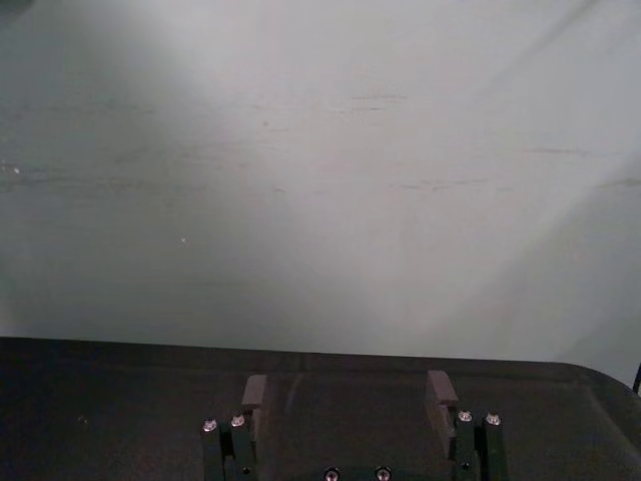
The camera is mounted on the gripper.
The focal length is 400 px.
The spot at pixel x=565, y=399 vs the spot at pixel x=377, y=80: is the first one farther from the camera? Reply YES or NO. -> NO
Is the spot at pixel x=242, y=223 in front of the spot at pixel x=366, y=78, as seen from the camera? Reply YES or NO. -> NO
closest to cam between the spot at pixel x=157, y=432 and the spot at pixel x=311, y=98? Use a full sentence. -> Comparing the spot at pixel x=157, y=432 and the spot at pixel x=311, y=98, the smaller distance from the camera belongs to the spot at pixel x=157, y=432.
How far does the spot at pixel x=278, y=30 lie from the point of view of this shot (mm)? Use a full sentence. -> The spot at pixel x=278, y=30 has a depth from the camera of 623 millimetres.
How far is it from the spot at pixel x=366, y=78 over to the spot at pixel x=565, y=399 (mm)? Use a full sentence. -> Measured point to point, the spot at pixel x=366, y=78 and the spot at pixel x=565, y=399 are 509 millimetres apart.
